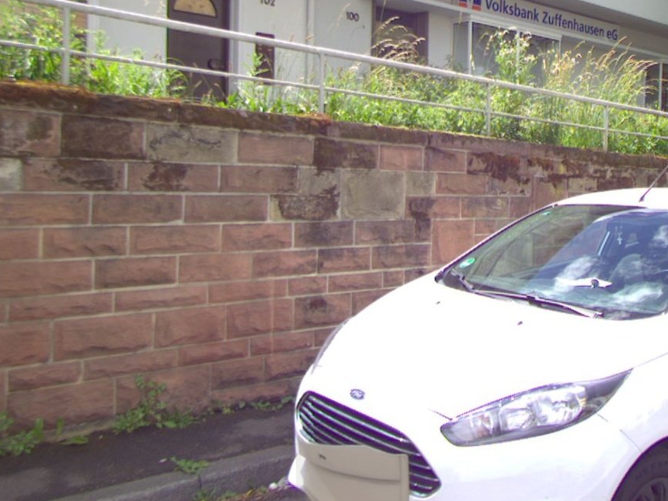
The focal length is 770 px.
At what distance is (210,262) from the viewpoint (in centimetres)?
441

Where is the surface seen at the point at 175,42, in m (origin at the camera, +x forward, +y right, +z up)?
(10.67, -2.14, 2.73)

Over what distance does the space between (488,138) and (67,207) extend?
115 inches

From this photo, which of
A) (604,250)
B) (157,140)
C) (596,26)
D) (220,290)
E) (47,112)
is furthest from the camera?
(596,26)

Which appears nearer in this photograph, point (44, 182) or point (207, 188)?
point (44, 182)

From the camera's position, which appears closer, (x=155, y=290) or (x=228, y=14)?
(x=155, y=290)

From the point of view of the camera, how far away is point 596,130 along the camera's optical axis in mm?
6777

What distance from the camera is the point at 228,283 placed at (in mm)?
4461

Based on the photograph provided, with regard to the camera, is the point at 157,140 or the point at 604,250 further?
the point at 604,250

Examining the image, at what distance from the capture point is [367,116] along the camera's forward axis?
5.36 m

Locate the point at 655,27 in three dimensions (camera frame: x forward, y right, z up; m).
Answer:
(16.59, 7.35, 4.90)

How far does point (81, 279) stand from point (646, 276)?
3.16 metres

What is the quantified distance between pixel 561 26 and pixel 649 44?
12.7 feet

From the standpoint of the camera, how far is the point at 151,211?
13.7ft

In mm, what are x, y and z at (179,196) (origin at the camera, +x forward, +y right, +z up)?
(4265, -815, 284)

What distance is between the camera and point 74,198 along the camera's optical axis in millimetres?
3963

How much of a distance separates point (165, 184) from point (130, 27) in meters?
6.59

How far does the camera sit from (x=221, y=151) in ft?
14.3

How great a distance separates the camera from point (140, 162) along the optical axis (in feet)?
13.6

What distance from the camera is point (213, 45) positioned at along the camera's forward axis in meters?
11.0

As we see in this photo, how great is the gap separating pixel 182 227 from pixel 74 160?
0.66 meters

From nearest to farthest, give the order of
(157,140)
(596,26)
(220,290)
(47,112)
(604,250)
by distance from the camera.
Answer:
(47,112) < (157,140) < (220,290) < (604,250) < (596,26)

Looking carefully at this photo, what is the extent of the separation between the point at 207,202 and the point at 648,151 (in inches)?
209
